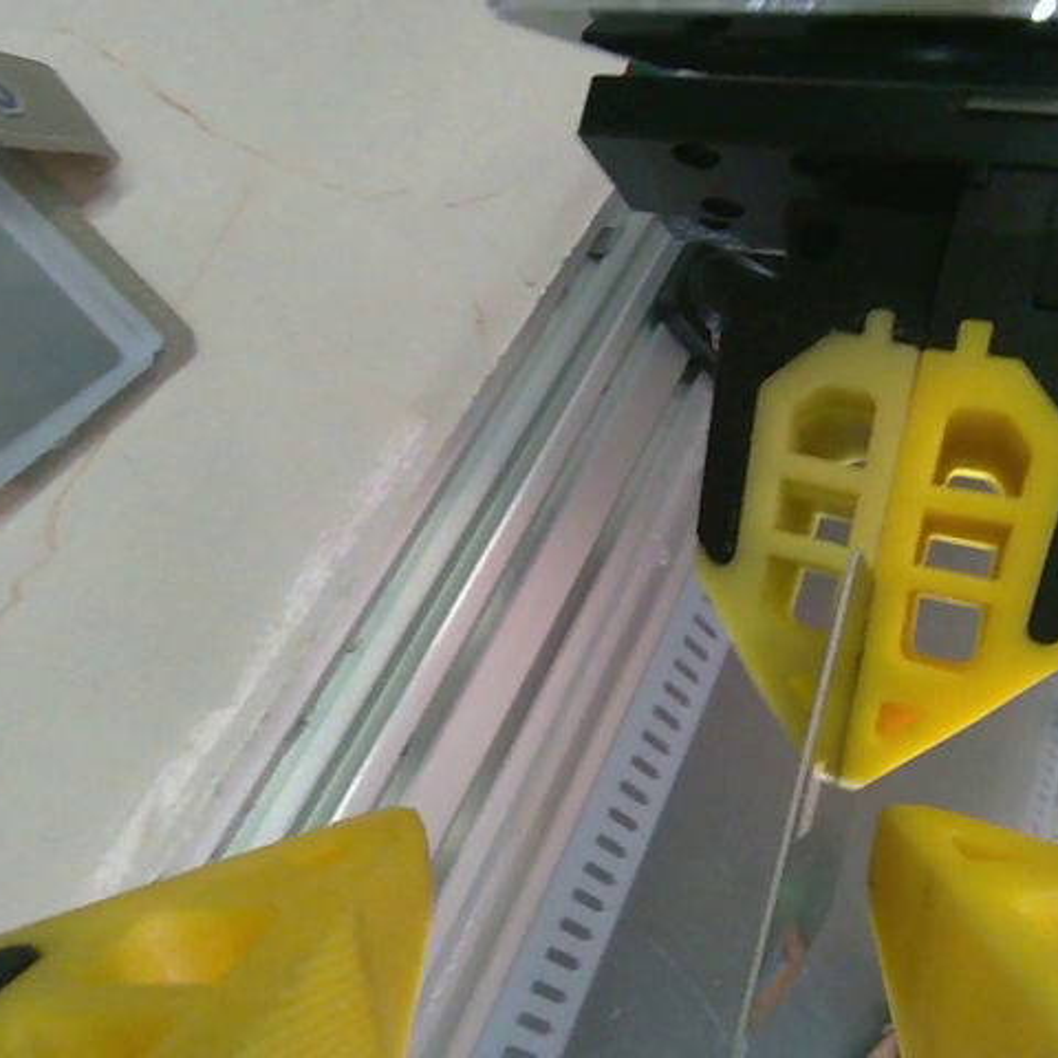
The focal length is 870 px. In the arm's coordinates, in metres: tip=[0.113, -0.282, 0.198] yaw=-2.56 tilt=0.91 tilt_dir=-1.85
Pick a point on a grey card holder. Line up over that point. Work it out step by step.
Grey card holder: at (18, 287)
Going straight down, the gripper lands at: (160, 714)
Gap right in the image ≈ -0.037 m
Gap up in the image ≈ 0.103 m
Image right, in the arm's axes = (cos(yaw), sin(yaw)) = (cos(-2.56), sin(-2.56)) = (-0.836, -0.549)
Image up, in the arm's axes = (-sin(yaw), cos(yaw)) = (0.549, -0.836)
Move = gap right * image right + gap up * image up = -0.037 * (-0.836, -0.549) + 0.103 * (0.549, -0.836) = (0.087, -0.066) m
Goal = tip + move = (0.113, -0.282) + (0.087, -0.066) = (0.200, -0.348) m
Distance to move = sqrt(0.087^2 + (-0.066)^2) = 0.109 m
Lined up before the move (within 0.02 m)? 0.109 >= 0.02, so no
